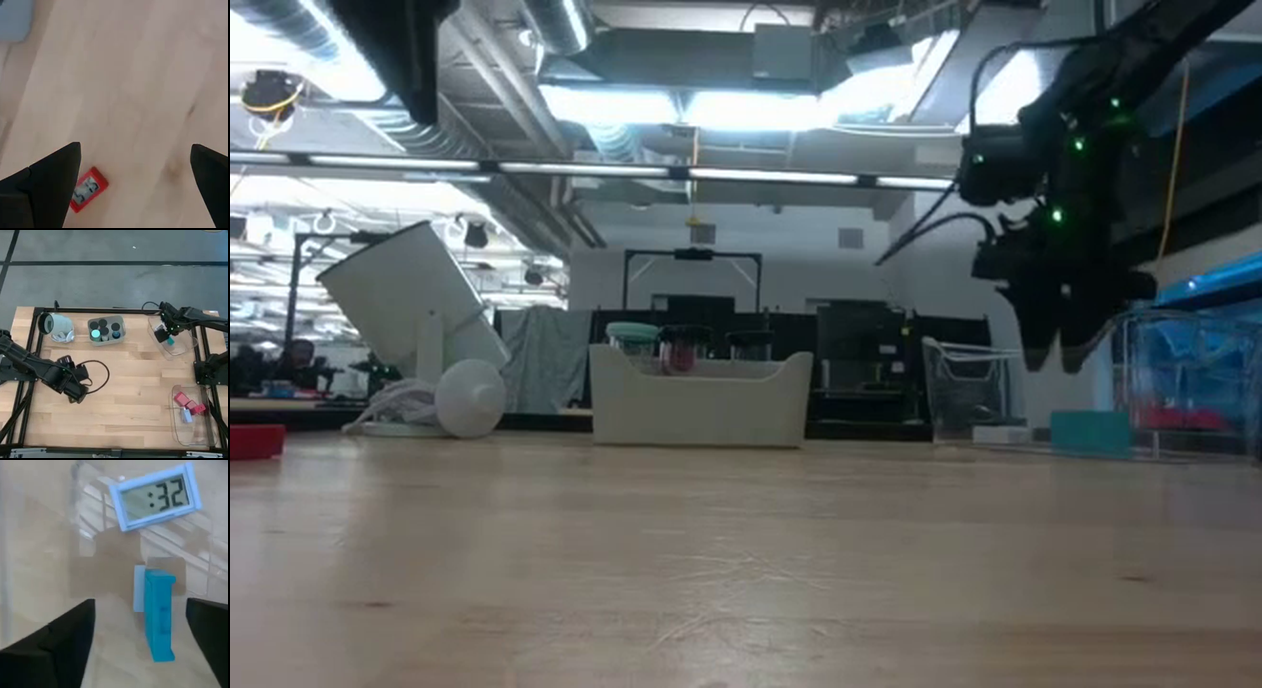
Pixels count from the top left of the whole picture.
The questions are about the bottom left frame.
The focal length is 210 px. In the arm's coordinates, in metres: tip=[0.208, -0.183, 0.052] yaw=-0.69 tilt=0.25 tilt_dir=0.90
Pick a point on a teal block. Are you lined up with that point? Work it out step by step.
Teal block: at (158, 614)
Where the gripper would land: (136, 585)
Error right in the picture ~ 0.012 m
Error up in the picture ~ -0.013 m
Picture right, in the arm's axes = (cos(yaw), sin(yaw)) = (cos(-0.69), sin(-0.69)) = (0.771, -0.637)
Picture up, in the arm's axes = (-sin(yaw), cos(yaw)) = (0.637, 0.771)
Move = error right * picture right + error up * picture up = 0.012 * (0.771, -0.637) + (-0.013) * (0.637, 0.771) = (0.001, -0.018) m
Target = tip + move = (0.208, -0.183) + (0.001, -0.018) = (0.209, -0.201) m
Distance to move = sqrt(0.001**2 + (-0.018)**2) = 0.018 m
Lined up (within 0.02 m)? 0.018 < 0.02, so yes
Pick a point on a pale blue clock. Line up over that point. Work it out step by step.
Pale blue clock: at (158, 496)
Where the gripper would land: (136, 585)
Error right in the picture ~ 0.014 m
Error up in the picture ~ 0.071 m
Picture right, in the arm's axes = (cos(yaw), sin(yaw)) = (cos(-0.69), sin(-0.69)) = (0.771, -0.637)
Picture up, in the arm's axes = (-sin(yaw), cos(yaw)) = (0.637, 0.771)
Move = error right * picture right + error up * picture up = 0.014 * (0.771, -0.637) + 0.071 * (0.637, 0.771) = (0.056, 0.046) m
Target = tip + move = (0.208, -0.183) + (0.056, 0.046) = (0.264, -0.137) m
Distance to move = sqrt(0.056**2 + 0.046**2) = 0.072 m
Lined up before moving (within 0.02 m)? 0.072 >= 0.02, so no
